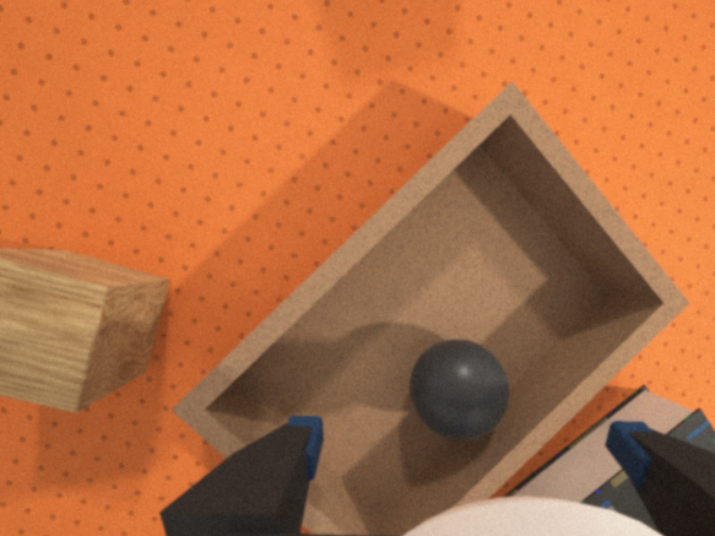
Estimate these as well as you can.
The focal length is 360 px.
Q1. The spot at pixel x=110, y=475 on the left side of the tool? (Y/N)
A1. Y.

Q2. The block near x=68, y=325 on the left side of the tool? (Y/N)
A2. Y.

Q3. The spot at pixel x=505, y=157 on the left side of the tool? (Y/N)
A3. N.

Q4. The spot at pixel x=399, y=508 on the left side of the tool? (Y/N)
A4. Y.

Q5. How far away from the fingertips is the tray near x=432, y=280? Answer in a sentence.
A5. The straight-line distance between the gripper tips and the tray near x=432, y=280 is 6.8 centimeters.

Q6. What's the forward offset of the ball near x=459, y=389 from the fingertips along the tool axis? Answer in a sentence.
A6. Depth-wise, along the approach, the ball near x=459, y=389 lies in front of the fingers by 1.4 centimeters.

